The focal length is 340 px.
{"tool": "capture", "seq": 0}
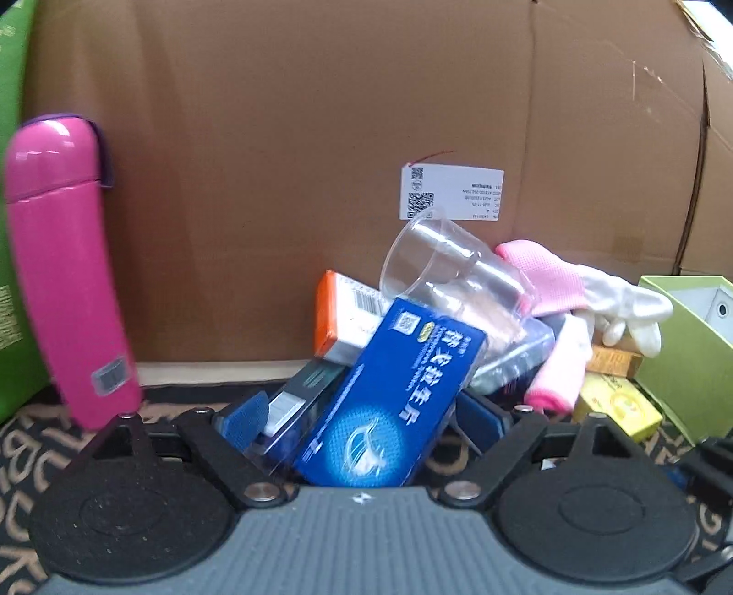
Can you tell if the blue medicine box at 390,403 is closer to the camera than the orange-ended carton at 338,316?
Yes.
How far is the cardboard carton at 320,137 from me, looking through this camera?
It's roughly 192 millimeters from the lens.
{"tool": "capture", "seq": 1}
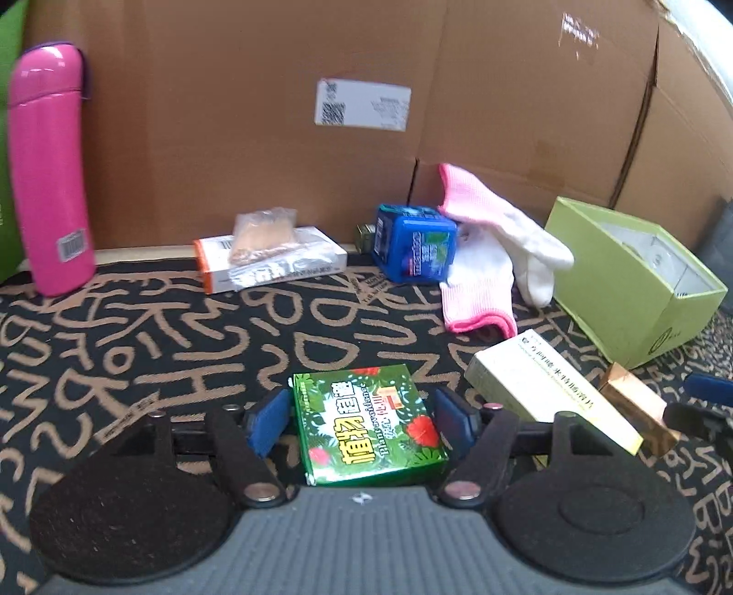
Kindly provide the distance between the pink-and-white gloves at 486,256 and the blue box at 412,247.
~72 millimeters
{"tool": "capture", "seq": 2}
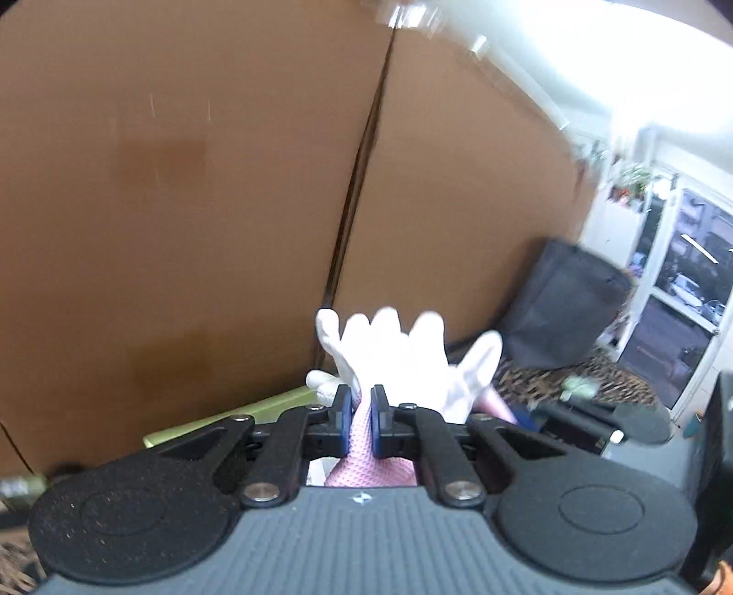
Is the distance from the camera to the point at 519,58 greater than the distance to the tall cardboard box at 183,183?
Yes.
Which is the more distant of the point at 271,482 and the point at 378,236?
The point at 378,236 is further.
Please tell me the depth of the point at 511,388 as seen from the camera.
I'd estimate 493 millimeters.
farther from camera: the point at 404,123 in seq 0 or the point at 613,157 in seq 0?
The point at 613,157 in seq 0 is further away.
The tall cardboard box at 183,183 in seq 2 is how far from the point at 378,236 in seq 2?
Estimated: 192 millimeters.
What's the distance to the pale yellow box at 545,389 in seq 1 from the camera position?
Maybe 173 millimeters.
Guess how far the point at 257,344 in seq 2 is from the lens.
Looks like 297 millimeters.
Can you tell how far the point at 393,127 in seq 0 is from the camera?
Estimated at 196 millimeters.
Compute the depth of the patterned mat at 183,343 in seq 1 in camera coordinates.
About 188 millimeters from the camera.
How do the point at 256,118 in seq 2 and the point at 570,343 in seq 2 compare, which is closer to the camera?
The point at 256,118 in seq 2, by the look of it.
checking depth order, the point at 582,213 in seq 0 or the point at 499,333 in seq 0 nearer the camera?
Closer: the point at 499,333 in seq 0
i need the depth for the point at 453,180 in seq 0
About 220 millimeters from the camera.
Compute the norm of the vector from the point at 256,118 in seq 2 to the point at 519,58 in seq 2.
Estimated: 2053 millimeters.
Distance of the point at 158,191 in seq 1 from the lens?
I'd estimate 247 millimeters.
